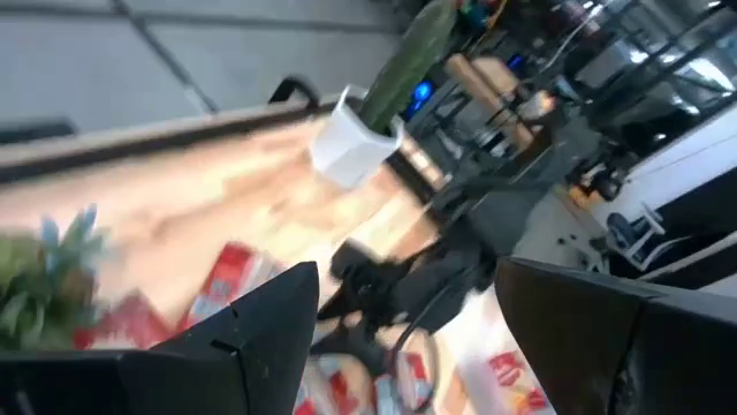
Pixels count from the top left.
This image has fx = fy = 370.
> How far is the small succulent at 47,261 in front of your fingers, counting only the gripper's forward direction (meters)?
roughly 0.158 meters
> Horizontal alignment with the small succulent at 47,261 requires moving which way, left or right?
left
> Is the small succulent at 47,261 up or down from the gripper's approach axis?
down
